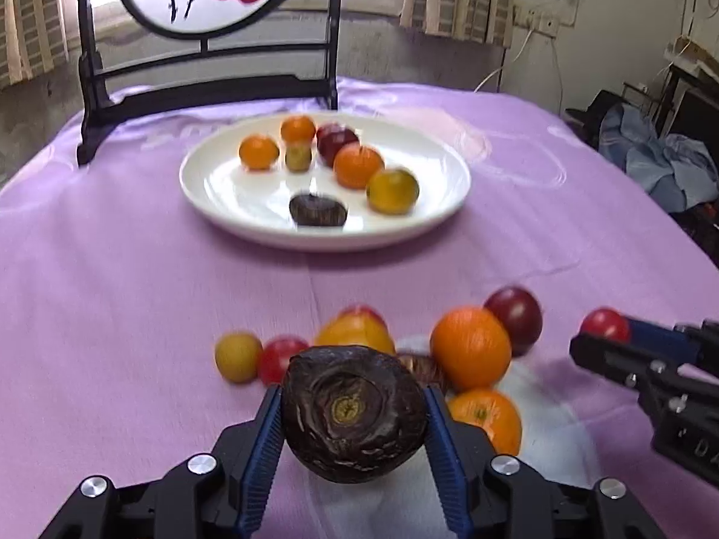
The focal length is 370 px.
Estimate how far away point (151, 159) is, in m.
0.353
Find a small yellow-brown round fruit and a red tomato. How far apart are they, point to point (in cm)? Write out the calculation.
Small yellow-brown round fruit: pixel (238, 351), depth ≈ 18.0 cm
Red tomato: pixel (275, 359), depth ≈ 17.5 cm
Offset across the image ≈ 2.0 cm
Depth offset = 18.0 − 17.5 = 0.5 cm
Straight-line distance = √(offset across the image² + depth offset²) = √(2.0² + 0.5²) = 2.1 cm
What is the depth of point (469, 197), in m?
0.343
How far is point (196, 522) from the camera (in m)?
0.055
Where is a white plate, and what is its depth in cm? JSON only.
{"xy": [244, 203], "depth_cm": 29.6}
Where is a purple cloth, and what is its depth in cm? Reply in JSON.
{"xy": [56, 353], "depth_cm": 18.2}
